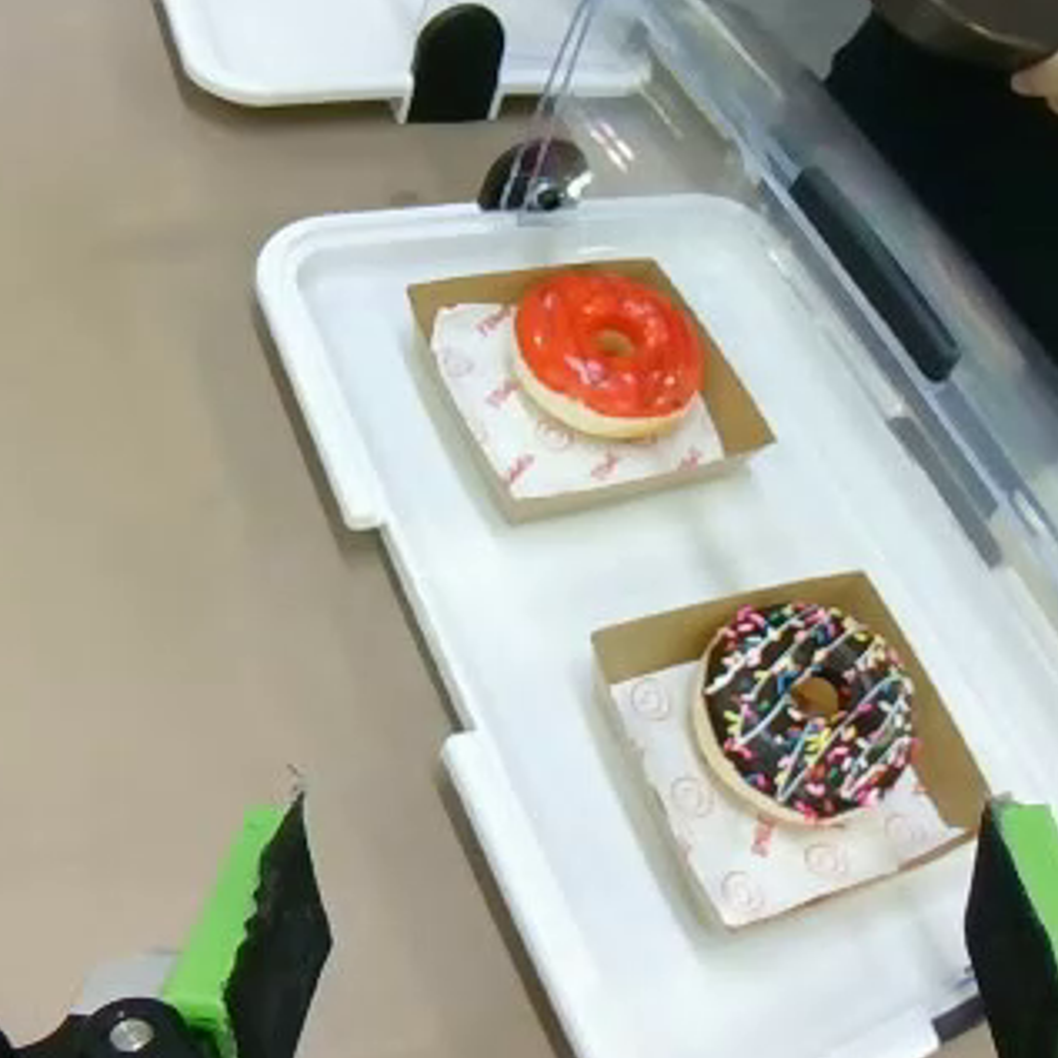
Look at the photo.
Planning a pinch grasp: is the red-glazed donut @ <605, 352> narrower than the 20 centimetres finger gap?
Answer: yes
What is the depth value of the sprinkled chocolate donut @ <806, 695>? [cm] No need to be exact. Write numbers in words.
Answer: forty-seven centimetres
